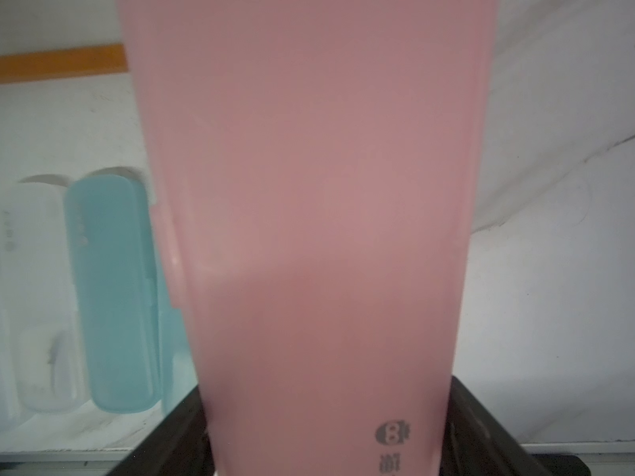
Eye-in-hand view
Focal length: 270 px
Compute the depth of the spot at (632, 158) in camera coordinates. Tell me briefly.
=> 21.4 cm, roughly.
Compute the depth of the spot at (77, 188) in camera coordinates. Tell me briefly.
=> 28.5 cm, roughly.
Compute the depth of the spot at (601, 70) in camera coordinates. Tell me briefly.
=> 21.5 cm, roughly.
Compute the depth of the spot at (120, 123) in camera coordinates. Tell me briefly.
=> 28.0 cm, roughly.
Compute the depth of the spot at (58, 89) in camera coordinates. Tell me briefly.
=> 28.9 cm, roughly.
Compute the depth of the spot at (547, 322) in camera coordinates. Tell me briefly.
=> 22.8 cm, roughly.
